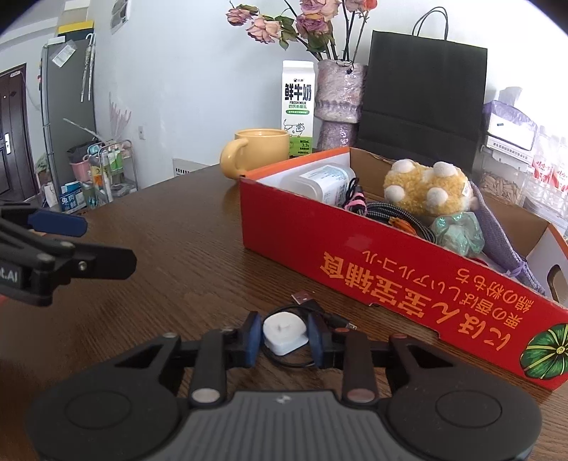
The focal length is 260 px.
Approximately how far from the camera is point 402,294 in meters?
0.17

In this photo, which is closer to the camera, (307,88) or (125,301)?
(125,301)

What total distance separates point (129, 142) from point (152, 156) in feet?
1.04

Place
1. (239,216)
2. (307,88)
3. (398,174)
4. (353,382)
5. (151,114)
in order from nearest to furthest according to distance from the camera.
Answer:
(353,382) < (398,174) < (239,216) < (307,88) < (151,114)

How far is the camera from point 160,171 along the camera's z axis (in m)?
1.32

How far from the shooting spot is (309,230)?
0.19 metres

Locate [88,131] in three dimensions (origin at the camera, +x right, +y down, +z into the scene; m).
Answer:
(-1.792, -1.146, 1.711)

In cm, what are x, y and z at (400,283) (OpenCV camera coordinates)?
(7.7, 1.8, 16.3)

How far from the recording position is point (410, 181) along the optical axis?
24.2 cm

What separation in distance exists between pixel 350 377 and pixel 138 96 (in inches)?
68.35

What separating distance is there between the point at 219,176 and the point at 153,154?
45.70 inches

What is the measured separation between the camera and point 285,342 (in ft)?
0.46

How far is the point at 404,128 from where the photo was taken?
1.471 feet

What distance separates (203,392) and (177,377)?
0.086 ft

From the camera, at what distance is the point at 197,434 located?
0.04m

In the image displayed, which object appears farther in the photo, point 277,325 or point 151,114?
point 151,114

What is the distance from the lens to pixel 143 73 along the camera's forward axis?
106.6cm

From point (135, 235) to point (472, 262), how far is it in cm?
31.8

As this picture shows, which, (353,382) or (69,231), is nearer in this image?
(353,382)

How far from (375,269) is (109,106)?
7.462 feet

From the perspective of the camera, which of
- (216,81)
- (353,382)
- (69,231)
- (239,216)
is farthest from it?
(216,81)

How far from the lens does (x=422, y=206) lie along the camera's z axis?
240 millimetres

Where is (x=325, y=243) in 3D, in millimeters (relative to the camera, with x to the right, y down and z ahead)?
(29, -9, 188)
